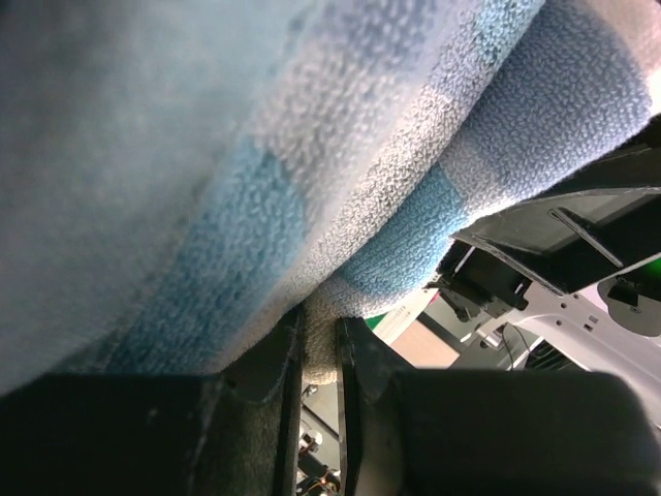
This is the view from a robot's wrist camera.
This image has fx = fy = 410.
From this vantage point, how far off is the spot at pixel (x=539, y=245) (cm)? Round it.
15 centimeters
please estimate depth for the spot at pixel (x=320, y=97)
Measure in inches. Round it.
3 inches
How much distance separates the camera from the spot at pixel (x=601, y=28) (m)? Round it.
0.09 meters
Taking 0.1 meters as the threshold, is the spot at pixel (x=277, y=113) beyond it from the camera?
no
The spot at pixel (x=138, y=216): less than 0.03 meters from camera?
no
